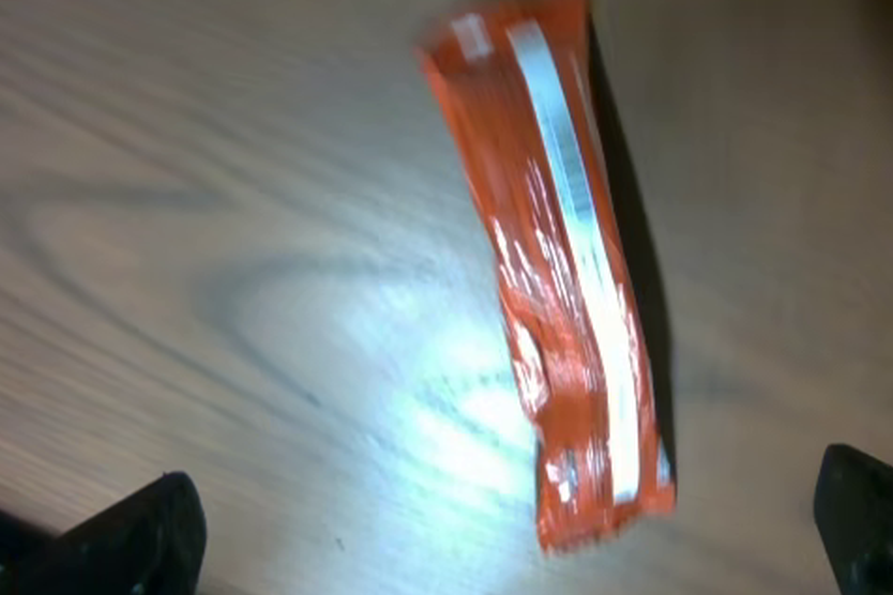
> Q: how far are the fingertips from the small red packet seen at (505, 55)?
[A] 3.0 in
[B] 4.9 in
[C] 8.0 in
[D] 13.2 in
B
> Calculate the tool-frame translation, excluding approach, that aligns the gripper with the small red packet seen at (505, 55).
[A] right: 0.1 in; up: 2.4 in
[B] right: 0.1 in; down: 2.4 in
A
